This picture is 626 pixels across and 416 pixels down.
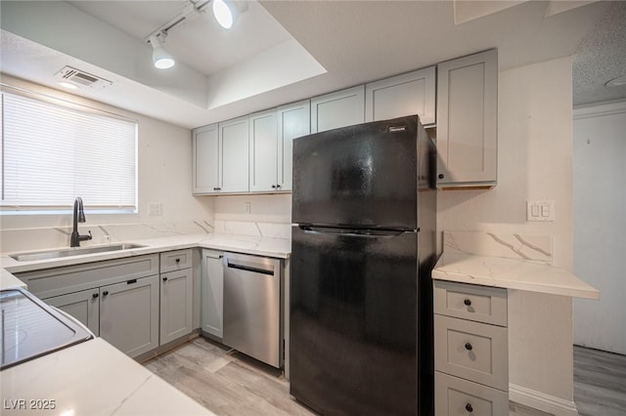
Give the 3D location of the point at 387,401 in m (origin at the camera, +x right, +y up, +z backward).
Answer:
(0.37, -0.95, -1.30)

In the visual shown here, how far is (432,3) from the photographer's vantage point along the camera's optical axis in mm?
1182

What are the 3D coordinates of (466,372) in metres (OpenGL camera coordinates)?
(0.73, -0.78, -1.26)

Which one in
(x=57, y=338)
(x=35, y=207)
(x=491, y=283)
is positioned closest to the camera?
(x=57, y=338)

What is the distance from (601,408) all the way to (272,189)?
8.79 feet

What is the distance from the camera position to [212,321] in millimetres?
2348

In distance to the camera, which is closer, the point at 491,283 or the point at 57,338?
the point at 57,338

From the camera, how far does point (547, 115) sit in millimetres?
1683

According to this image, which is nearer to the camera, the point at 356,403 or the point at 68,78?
the point at 356,403

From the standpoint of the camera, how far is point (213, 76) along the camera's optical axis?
244 cm

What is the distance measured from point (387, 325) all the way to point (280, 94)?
70.7 inches

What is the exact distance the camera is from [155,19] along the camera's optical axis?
69.6 inches

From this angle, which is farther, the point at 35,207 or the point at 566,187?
the point at 35,207

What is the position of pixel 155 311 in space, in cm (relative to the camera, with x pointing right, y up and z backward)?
(-126, -83, -212)

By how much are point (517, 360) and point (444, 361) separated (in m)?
0.85

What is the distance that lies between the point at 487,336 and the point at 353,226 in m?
0.79

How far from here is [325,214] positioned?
1.52 meters

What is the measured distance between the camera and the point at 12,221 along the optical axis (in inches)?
74.3

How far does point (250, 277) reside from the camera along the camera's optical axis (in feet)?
6.70

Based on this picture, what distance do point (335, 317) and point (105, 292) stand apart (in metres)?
1.59

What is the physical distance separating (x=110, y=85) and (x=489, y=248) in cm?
296

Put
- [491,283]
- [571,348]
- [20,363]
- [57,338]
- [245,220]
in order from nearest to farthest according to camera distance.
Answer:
[20,363]
[57,338]
[491,283]
[571,348]
[245,220]

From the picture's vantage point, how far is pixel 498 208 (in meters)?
1.79
